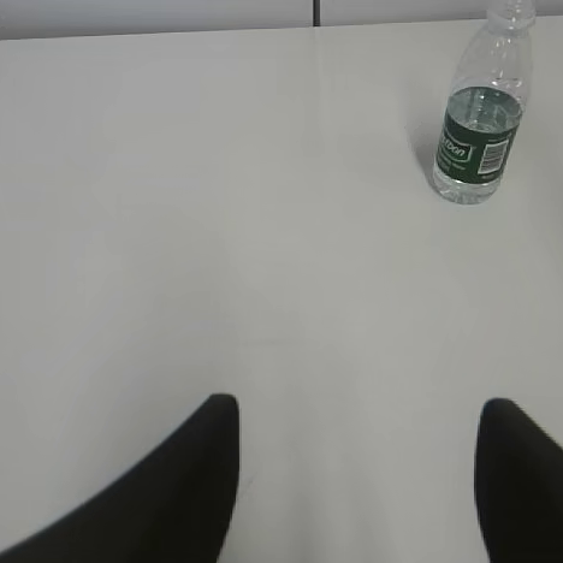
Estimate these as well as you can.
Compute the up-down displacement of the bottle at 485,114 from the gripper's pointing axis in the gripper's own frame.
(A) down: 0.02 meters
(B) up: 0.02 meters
B
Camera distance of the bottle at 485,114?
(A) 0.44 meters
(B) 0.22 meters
A
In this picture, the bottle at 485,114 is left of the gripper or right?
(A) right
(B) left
A
